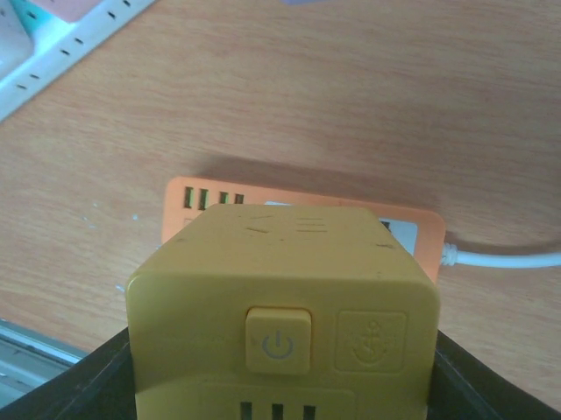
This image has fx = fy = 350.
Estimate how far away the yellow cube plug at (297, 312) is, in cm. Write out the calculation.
Actual span ~ 6.3 cm
Edge pixels: (127, 312), (437, 312)
Apparent span = 437 - 127 = 310 px
Distance = focal length * actual span / apparent span = 350 * 6.3 / 310 = 7.1 cm
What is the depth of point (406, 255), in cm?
8.3
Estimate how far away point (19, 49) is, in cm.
20.8
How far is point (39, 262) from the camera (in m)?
0.262
